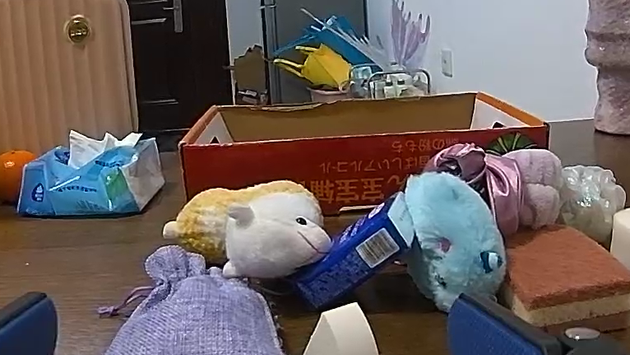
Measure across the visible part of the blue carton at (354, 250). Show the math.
Physical span ≈ 3.0 cm
Opposite edges: (341, 234), (373, 274)
Apparent span = √((373 - 341)² + (274 - 234)²) = 51 px
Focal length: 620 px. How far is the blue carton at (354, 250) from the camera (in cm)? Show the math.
Distance = focal length × physical span / apparent span = 620 × 3.0 / 51 = 36.5 cm
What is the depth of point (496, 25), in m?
1.674
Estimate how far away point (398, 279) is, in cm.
39.5
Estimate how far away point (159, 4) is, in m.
4.886
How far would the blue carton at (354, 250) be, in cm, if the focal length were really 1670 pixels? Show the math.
Distance = focal length × physical span / apparent span = 1670 × 3.0 / 51 = 98.2 cm
